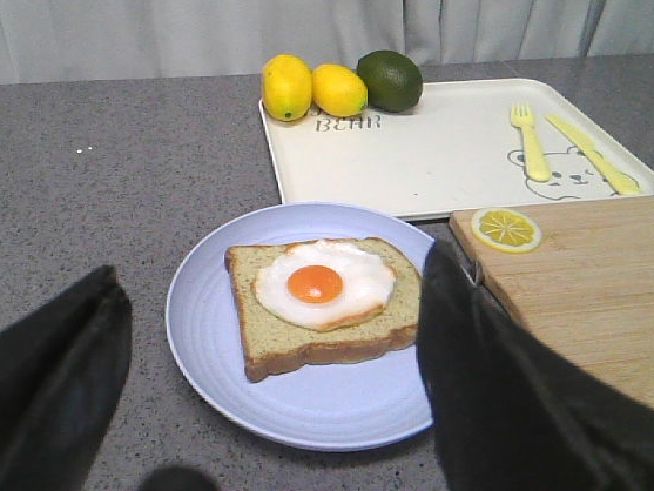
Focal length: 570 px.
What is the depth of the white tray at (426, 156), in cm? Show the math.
True span: about 38.0 cm
Edges: (274, 166), (606, 132)
Span in the image = sqrt((606 - 274)^2 + (166 - 132)^2) = 334 px
Depth = focal length * true span / span in the image = 570 * 38.0 / 334 = 64.9 cm
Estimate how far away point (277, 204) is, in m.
0.555
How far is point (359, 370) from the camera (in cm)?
39.8
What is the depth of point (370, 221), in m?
0.492
